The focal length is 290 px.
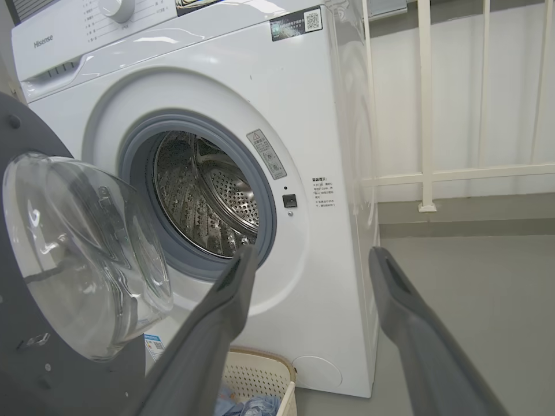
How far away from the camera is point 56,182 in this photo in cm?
33.3

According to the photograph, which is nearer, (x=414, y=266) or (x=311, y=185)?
(x=311, y=185)

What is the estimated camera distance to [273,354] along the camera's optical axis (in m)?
0.587

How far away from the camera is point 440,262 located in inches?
36.74

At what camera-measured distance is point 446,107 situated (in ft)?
3.429

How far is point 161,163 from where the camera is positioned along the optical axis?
2.075 feet

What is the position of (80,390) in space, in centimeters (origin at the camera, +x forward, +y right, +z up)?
(28.5, -18.7, -17.4)

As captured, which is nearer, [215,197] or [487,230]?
[215,197]

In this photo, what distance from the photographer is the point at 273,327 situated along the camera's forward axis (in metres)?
0.561

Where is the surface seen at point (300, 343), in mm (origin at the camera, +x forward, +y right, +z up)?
(552, 45, -257)

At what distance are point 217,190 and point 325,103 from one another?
0.549 metres

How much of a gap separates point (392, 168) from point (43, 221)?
116.4 cm

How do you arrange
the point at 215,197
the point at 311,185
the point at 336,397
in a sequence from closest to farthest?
the point at 311,185
the point at 336,397
the point at 215,197

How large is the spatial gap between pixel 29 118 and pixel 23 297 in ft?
0.675

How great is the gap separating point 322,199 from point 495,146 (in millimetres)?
1015

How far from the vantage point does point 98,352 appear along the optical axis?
0.330 metres

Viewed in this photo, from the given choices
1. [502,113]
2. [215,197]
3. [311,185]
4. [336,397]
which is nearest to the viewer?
[311,185]

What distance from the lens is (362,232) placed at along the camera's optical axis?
0.500 m

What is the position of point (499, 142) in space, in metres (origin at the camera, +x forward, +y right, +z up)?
(1.020, 0.843, 0.251)

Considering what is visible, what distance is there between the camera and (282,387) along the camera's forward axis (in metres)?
0.569

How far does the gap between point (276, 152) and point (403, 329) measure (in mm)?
369

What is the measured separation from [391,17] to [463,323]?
1.015m

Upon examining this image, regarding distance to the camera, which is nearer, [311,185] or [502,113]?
[311,185]
